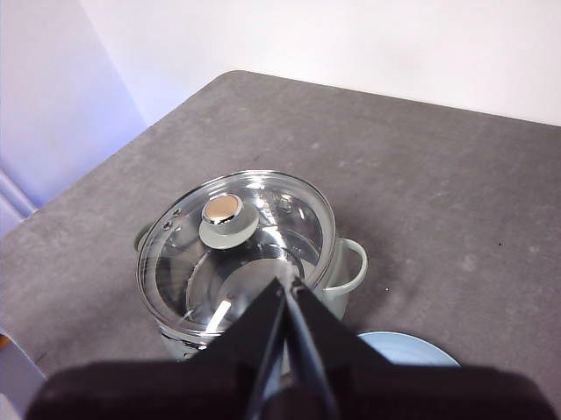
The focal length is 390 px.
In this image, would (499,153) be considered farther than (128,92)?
No

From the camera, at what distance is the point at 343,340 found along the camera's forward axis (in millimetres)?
88

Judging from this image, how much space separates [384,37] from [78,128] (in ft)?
4.00

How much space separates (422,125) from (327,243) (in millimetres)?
428

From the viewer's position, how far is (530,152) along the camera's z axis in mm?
640

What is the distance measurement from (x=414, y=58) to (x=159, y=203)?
22.28 inches

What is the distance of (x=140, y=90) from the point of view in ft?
5.12

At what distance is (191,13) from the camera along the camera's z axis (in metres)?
1.08

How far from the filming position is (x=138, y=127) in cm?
171.6

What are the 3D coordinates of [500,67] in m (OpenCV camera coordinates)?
(0.376, -0.243, 0.671)

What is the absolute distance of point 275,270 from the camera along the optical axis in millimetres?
572

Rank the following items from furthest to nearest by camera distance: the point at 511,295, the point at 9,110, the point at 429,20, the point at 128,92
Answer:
the point at 128,92, the point at 9,110, the point at 429,20, the point at 511,295

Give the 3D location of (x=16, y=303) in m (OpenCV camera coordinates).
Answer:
(-0.436, 0.155, 0.663)

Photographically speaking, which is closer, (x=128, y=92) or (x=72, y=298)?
(x=72, y=298)

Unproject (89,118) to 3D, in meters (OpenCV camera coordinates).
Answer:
(-0.731, -0.351, 1.540)

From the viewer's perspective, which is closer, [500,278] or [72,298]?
[500,278]

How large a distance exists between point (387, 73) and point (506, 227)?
41.8 cm

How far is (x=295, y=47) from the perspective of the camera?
92.9cm

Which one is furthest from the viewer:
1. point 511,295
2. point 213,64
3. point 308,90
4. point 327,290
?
point 213,64

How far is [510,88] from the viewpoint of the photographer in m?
0.68

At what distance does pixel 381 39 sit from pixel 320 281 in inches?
22.66

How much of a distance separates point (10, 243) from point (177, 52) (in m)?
0.75

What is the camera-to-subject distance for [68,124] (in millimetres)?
1485
